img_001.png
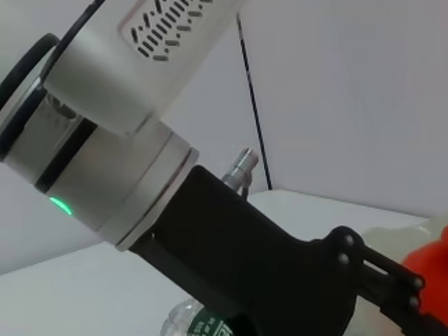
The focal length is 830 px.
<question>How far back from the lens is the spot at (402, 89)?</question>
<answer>79 cm from the camera.</answer>
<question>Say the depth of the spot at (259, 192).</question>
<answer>Looks like 103 cm.</answer>
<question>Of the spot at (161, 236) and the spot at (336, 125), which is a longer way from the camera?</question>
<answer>The farther one is the spot at (336, 125).</answer>
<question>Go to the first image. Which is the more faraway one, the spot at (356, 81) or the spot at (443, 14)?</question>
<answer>The spot at (356, 81), it's more distant.</answer>
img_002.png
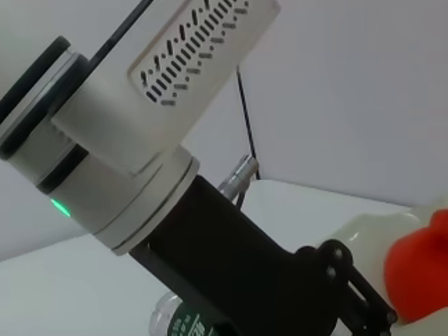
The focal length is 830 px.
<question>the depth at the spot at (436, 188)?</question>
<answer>Approximately 78 cm.</answer>
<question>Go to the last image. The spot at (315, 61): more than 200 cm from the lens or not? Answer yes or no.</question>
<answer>no</answer>
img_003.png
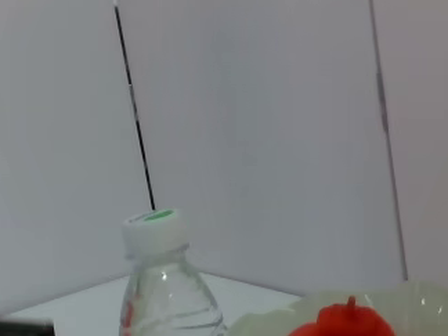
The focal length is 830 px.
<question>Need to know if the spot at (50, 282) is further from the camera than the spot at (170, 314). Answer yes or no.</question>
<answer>yes</answer>
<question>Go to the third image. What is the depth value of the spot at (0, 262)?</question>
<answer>The depth is 94 cm.</answer>
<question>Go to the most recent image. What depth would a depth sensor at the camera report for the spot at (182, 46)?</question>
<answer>Somewhere near 91 cm.</answer>
